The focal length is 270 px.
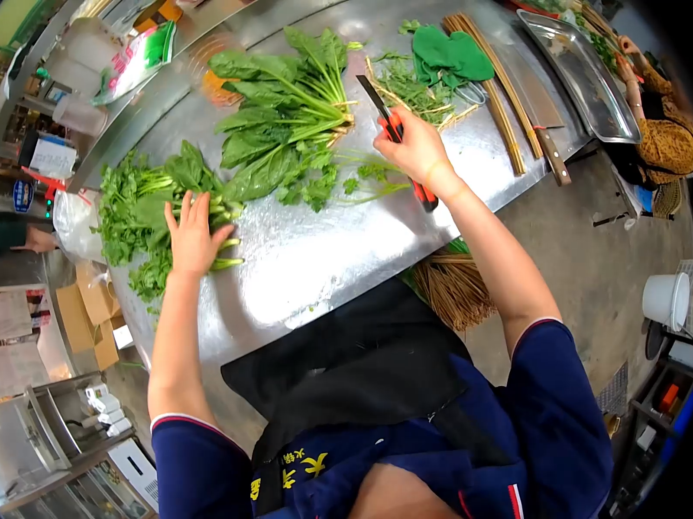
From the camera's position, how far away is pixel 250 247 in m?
0.438

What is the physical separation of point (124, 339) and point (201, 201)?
1120mm

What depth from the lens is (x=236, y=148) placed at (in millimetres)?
381

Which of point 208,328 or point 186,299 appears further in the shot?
point 208,328

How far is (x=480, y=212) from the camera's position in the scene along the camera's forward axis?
0.273 metres

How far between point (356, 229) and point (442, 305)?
19.79 inches

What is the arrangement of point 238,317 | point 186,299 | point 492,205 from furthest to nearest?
point 238,317, point 492,205, point 186,299

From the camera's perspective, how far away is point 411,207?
40.4 cm

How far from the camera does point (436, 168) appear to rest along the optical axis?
28.1cm

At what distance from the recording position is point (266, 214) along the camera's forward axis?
43.9 centimetres

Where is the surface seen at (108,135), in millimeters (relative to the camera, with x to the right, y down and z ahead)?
(-634, -349, 444)

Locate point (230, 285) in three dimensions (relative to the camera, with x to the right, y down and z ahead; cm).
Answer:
(-20.6, 4.6, 44.2)

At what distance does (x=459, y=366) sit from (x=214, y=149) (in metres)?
0.547

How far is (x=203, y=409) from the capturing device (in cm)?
25.4

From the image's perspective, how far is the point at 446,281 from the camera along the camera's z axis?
86.5 cm

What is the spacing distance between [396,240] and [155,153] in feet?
1.891

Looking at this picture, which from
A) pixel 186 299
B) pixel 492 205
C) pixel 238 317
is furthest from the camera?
pixel 238 317

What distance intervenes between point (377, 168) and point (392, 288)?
0.220m

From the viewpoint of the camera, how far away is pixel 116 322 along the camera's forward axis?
1052mm

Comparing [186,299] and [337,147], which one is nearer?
[186,299]

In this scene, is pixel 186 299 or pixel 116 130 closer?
pixel 186 299

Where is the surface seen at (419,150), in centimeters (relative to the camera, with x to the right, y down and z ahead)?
(8.7, -12.4, 28.2)

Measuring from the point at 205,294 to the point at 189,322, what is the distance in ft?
0.466
